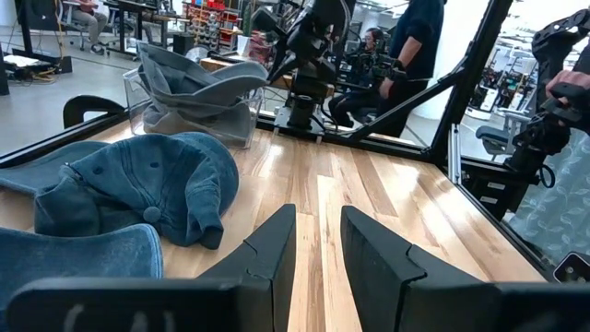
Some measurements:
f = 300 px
Measured at the fingertips, my distance to the blue hat seen at x=157, y=180 is 29.6 centimeters.
